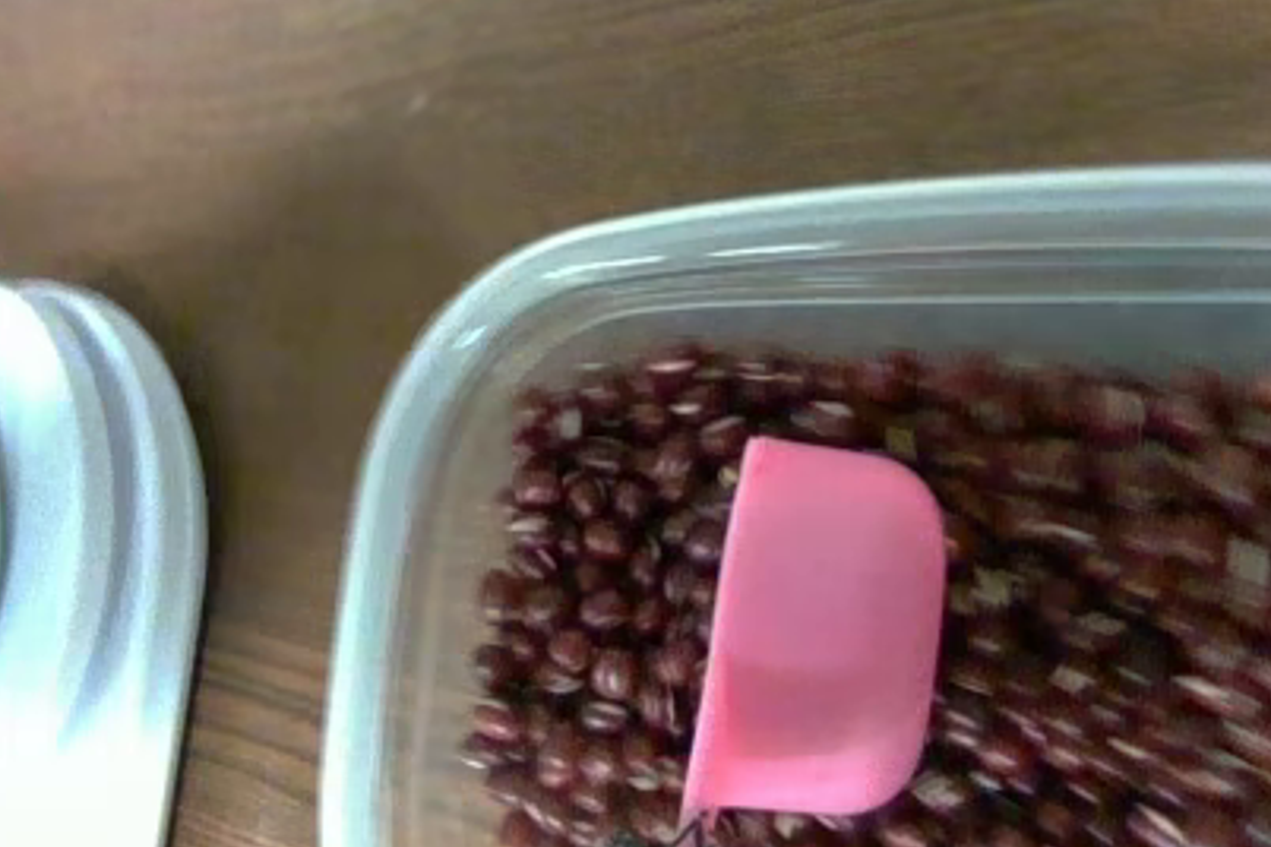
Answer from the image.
Input: What's the depth to the pink scoop in metres?
Output: 0.119 metres
Input: What's the physical length of the pink scoop in metres?
Output: 0.043 metres
